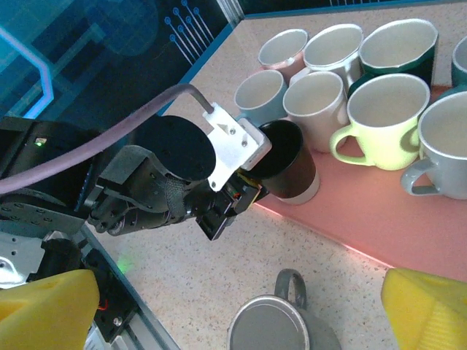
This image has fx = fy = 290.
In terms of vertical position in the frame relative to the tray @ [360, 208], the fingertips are further down.
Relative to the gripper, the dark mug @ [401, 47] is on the right.
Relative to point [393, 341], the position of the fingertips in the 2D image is higher.
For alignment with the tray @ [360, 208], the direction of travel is right.
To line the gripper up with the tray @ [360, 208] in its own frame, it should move 16.2 cm to the right and 12.7 cm down.
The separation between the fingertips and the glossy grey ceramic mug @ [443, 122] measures 30.3 cm.
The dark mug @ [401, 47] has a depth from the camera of 35.4 cm.
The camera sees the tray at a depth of 37.0 cm.
